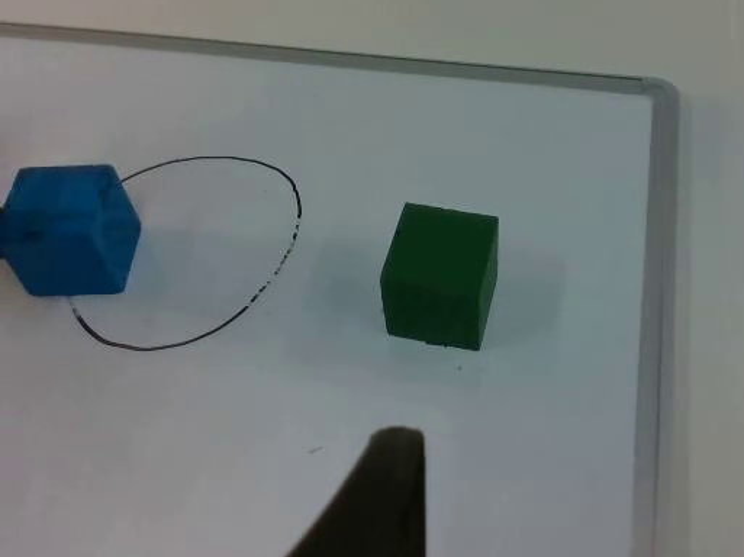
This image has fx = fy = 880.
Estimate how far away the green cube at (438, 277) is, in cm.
43.7
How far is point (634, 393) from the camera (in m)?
0.418
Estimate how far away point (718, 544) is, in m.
0.371
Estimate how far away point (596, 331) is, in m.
0.442
